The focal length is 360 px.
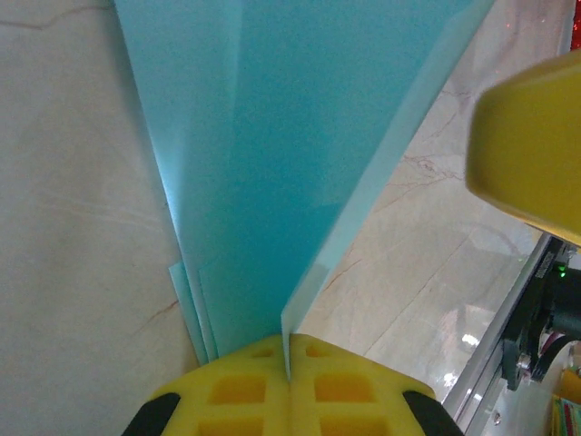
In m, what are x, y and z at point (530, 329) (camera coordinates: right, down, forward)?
(0.216, 0.097, 0.310)

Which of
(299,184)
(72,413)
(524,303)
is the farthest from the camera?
(524,303)

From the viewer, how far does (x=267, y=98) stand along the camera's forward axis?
0.073 m

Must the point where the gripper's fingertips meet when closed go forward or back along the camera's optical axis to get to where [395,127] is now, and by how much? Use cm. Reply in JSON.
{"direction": "forward", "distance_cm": 2.2}

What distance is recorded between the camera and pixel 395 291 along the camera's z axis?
0.136 meters

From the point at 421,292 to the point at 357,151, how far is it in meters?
0.084

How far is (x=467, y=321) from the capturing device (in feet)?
0.679

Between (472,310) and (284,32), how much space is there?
0.200m

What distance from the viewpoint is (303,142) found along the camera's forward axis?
0.271 ft

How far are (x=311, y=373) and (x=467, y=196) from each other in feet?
0.461

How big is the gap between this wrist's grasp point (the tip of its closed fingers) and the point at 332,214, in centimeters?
3.8

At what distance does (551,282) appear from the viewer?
0.323m

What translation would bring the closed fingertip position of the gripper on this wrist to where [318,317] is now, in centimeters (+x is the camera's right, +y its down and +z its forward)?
(0.9, -0.6, 1.1)

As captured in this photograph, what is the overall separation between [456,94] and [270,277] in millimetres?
115

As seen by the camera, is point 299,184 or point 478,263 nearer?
point 299,184

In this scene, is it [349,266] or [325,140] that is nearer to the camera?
[325,140]

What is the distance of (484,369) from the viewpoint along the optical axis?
25.7cm

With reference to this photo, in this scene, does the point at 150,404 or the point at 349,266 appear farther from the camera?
the point at 349,266

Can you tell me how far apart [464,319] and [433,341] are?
0.139ft

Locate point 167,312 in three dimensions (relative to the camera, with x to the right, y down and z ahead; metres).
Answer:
(-0.023, 0.018, 0.069)

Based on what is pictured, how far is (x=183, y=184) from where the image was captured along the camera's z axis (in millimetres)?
66

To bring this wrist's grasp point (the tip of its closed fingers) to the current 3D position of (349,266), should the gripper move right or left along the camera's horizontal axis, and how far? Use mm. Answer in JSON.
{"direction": "right", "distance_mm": 19}

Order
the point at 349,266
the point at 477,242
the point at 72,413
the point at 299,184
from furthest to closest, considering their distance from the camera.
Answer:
the point at 477,242
the point at 349,266
the point at 299,184
the point at 72,413

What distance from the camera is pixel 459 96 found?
14.7 cm

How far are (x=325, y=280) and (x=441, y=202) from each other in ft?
0.260

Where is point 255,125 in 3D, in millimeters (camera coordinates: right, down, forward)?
(-6, -19, 73)

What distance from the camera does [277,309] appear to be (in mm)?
88
